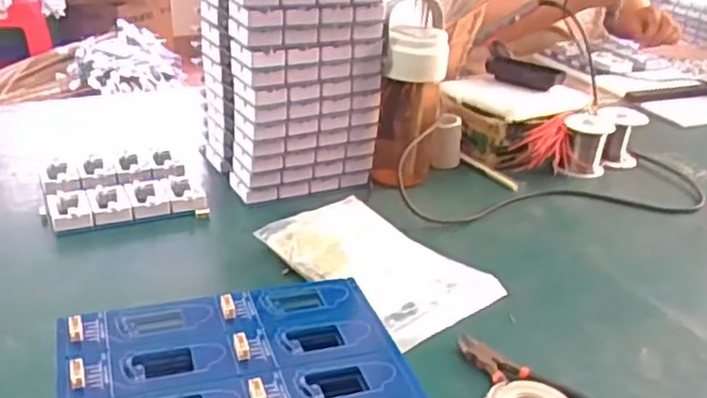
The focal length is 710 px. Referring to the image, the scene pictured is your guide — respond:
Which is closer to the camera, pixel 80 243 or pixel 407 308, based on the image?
pixel 407 308

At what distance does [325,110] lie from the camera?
80.8 centimetres

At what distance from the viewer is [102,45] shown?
9.073 feet

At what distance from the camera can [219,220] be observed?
778mm

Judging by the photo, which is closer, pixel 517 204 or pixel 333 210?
pixel 333 210

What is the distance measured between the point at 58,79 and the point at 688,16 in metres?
2.133

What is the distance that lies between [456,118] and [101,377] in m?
0.640

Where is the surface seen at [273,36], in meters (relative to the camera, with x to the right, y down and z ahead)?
(-0.083, -0.166, 0.738)

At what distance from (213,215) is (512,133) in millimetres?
403

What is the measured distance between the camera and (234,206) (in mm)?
806

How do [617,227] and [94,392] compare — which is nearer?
[94,392]

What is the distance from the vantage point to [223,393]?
376 millimetres

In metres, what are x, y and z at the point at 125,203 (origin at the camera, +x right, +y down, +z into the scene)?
(-0.248, 0.005, 0.765)

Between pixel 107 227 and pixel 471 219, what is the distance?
0.404 meters

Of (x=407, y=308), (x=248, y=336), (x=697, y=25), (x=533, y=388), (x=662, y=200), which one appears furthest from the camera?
(x=697, y=25)

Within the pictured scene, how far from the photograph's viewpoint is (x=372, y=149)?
866 mm

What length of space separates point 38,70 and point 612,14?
7.048ft

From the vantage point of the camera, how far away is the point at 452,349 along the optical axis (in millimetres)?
598

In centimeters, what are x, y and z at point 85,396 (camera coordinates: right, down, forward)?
(-14.2, 10.5, 36.6)

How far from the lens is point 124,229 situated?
0.758 metres

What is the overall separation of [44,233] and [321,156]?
0.316 metres

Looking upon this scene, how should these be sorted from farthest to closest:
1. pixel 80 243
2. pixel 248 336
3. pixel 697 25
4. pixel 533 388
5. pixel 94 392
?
1. pixel 697 25
2. pixel 80 243
3. pixel 533 388
4. pixel 248 336
5. pixel 94 392

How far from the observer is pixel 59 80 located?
2.678 m
